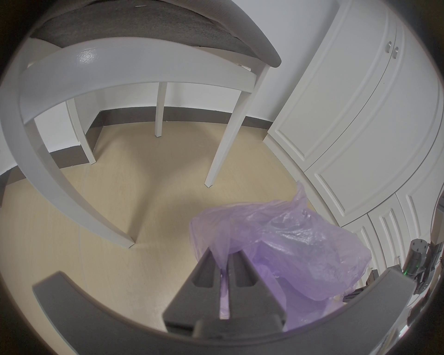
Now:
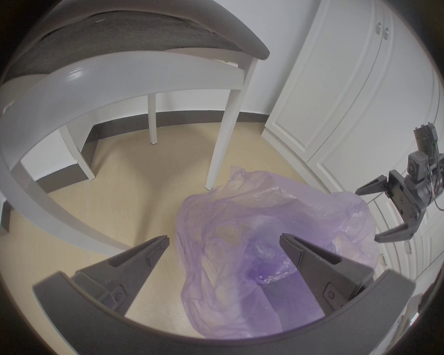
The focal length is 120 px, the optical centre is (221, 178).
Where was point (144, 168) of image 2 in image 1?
[146, 159]
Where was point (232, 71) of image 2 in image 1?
[246, 74]
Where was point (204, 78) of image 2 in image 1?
[220, 77]
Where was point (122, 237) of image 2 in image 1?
[117, 222]
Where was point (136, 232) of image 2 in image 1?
[131, 219]
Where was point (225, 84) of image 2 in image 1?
[237, 85]
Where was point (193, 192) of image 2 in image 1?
[192, 188]
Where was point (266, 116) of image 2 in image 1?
[270, 122]
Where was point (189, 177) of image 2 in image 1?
[190, 173]
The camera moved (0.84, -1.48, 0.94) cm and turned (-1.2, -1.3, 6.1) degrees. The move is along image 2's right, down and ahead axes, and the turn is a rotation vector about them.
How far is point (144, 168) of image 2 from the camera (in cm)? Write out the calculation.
In image 1: (146, 159)
Lens distortion: too large to triangulate
Depth by eye ≈ 43.8 cm
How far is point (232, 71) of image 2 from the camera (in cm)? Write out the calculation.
In image 1: (246, 74)
Lens distortion: too large to triangulate
Depth by eye ≈ 14.5 cm
